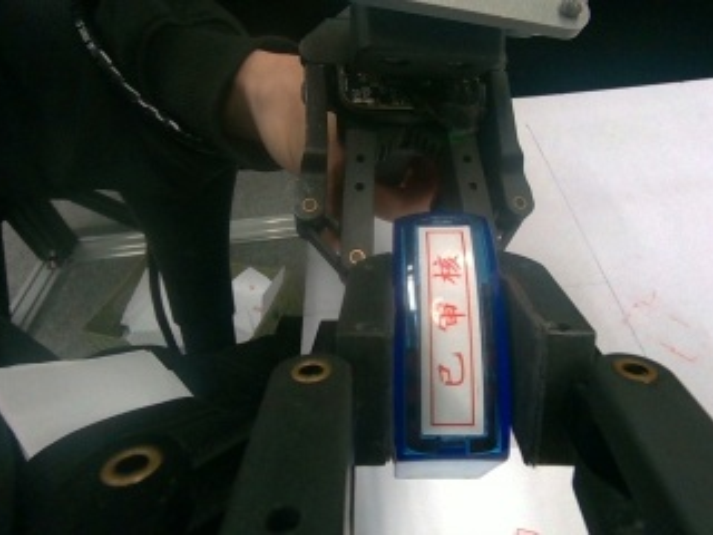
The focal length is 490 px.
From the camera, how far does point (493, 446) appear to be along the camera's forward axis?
0.08 metres

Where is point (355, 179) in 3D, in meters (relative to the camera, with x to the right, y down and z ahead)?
(0.000, -0.028, 0.157)

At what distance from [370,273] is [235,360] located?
31.4cm

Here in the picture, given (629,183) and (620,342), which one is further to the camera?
(629,183)

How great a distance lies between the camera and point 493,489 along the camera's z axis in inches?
8.95

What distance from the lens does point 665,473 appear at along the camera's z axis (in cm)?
4.9

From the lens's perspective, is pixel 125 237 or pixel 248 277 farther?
pixel 125 237

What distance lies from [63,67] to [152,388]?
7.65 inches

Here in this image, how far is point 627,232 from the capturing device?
0.33m

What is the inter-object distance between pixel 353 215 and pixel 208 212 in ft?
0.98

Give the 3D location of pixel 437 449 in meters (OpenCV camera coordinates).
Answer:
(0.014, 0.031, 0.082)

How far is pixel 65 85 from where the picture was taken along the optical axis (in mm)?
285

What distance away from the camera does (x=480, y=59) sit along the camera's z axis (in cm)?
15.1

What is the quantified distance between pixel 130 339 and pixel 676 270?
1091mm

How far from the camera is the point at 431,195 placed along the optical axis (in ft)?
0.64

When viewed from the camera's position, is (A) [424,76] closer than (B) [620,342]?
Yes

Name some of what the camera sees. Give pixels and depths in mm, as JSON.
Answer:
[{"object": "stamp", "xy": [448, 368], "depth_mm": 84}]

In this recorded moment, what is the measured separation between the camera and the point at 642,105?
43.5 cm
